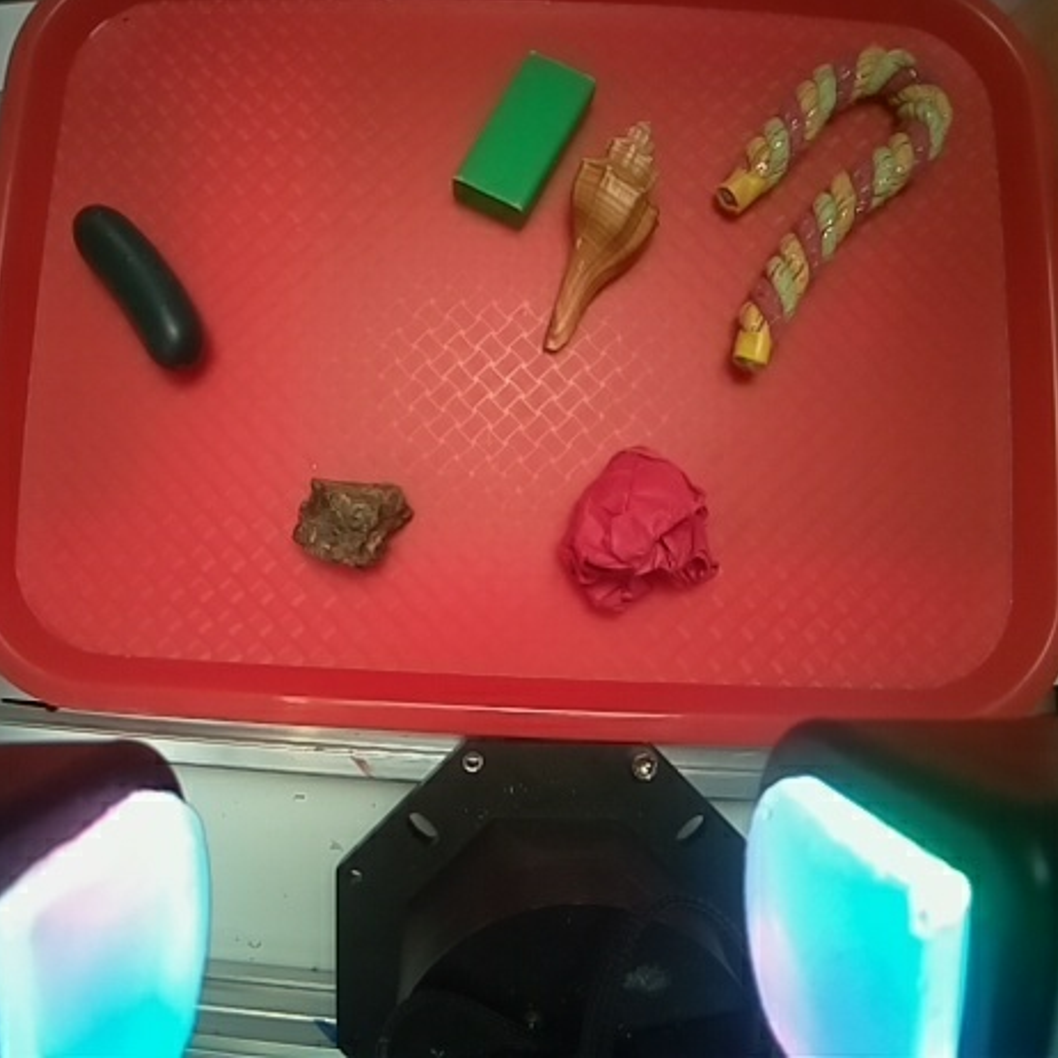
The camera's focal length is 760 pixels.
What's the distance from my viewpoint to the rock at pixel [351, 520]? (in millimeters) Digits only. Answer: 262
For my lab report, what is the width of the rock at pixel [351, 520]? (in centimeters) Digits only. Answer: 3.7
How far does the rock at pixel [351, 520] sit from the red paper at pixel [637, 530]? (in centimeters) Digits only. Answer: 9.6
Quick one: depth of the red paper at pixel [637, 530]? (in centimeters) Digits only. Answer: 23.9
